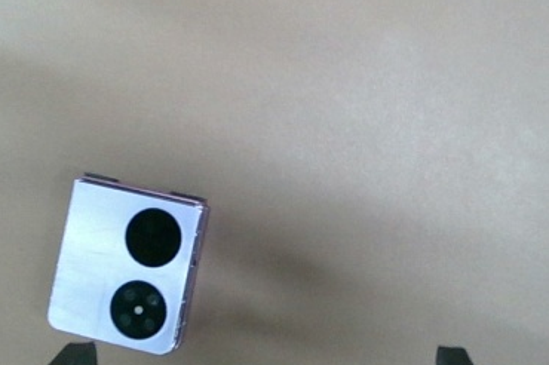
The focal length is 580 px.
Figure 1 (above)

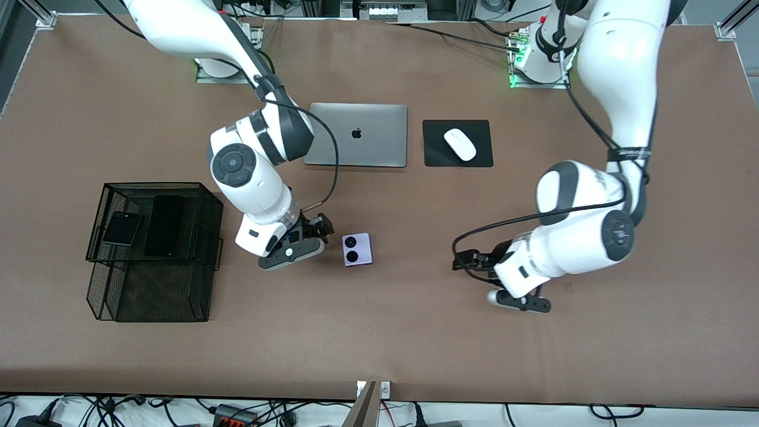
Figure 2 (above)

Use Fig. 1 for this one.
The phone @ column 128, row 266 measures 8 centimeters across.
